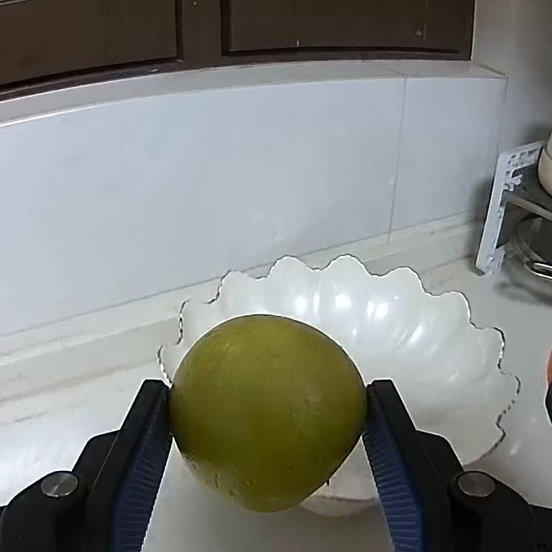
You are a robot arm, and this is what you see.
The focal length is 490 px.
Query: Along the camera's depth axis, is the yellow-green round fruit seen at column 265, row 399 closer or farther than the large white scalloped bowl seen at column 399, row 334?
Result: closer
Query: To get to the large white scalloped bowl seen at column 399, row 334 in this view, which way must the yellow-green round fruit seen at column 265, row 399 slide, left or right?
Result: right
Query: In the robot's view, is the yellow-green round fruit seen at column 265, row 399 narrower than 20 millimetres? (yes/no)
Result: no
